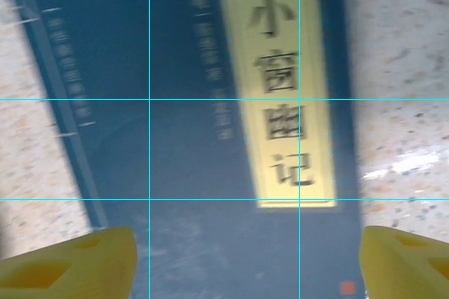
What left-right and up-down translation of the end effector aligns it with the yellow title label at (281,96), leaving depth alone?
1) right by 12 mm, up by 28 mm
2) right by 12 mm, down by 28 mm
1
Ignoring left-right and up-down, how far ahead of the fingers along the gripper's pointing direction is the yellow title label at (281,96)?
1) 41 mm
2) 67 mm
1
